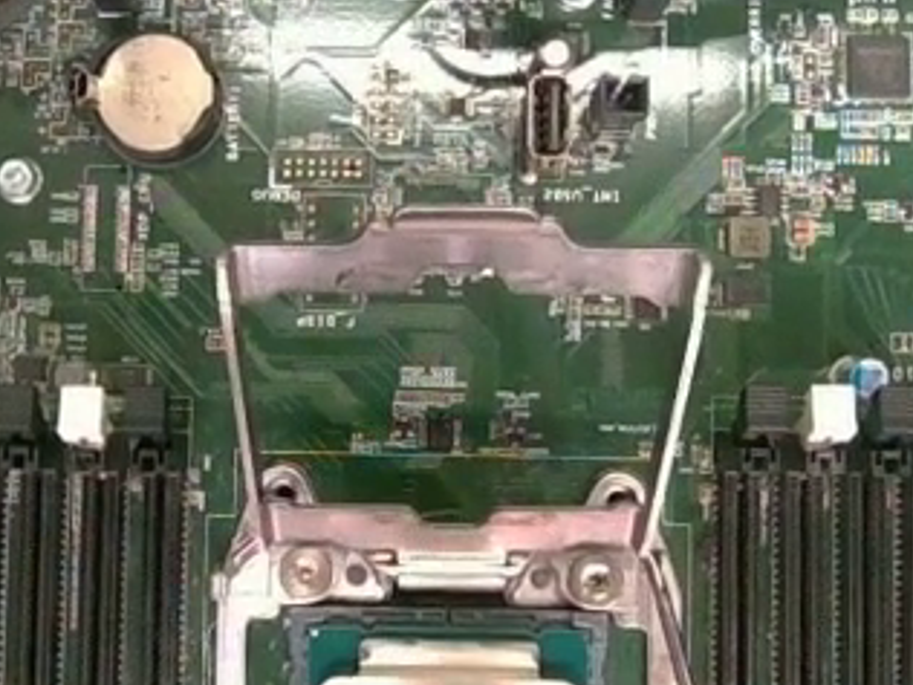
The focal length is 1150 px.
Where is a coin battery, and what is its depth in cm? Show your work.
Position in the image: (154, 93)
Edge pixels: (107, 47), (207, 147)
Apparent size = sqrt((207 - 107)**2 + (147 - 47)**2) = 141 px
True size ~ 2.4 cm
Depth = focal length * true size / apparent size = 1150 * 2.4 / 141 = 19.6 cm
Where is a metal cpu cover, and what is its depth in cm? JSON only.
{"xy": [457, 267], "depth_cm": 19.1}
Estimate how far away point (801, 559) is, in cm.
18.6
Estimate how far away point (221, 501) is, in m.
0.19
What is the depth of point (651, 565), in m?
0.19
